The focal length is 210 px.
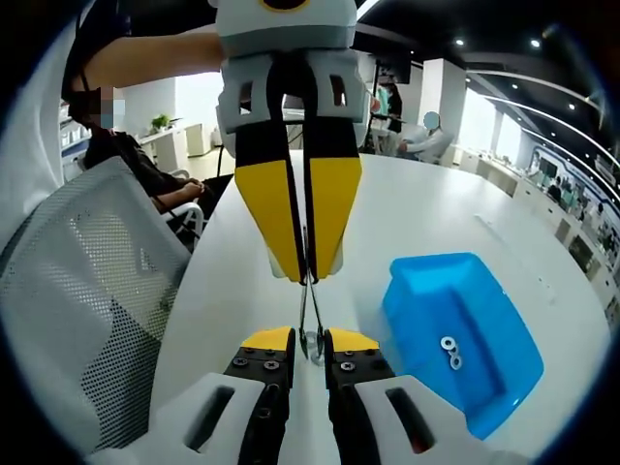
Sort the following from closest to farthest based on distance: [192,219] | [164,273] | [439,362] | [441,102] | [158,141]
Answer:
[439,362] → [164,273] → [192,219] → [158,141] → [441,102]

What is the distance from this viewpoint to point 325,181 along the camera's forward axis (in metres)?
0.08

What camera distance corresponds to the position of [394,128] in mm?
2013

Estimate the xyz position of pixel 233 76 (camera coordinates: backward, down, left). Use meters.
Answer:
(-0.080, -0.087, 0.042)

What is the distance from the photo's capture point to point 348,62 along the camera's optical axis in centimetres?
8.4

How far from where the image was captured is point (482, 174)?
2.08 m

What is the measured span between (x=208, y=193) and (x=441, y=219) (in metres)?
0.86

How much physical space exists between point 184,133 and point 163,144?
0.51m

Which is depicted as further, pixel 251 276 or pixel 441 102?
pixel 441 102

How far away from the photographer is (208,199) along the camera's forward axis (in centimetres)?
80.0

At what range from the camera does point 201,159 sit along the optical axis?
10.766 ft

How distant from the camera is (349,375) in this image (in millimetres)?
63

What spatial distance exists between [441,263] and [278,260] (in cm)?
17.4

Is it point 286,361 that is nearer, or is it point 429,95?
point 286,361

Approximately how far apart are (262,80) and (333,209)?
0.08 metres

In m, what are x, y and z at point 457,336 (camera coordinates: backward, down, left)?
(-0.150, 0.101, -0.148)

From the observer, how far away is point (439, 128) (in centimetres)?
174.3

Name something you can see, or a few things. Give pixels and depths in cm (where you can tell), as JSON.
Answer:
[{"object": "blue container", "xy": [426, 292], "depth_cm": 19.3}, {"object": "grey mesh chair", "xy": [98, 292]}]
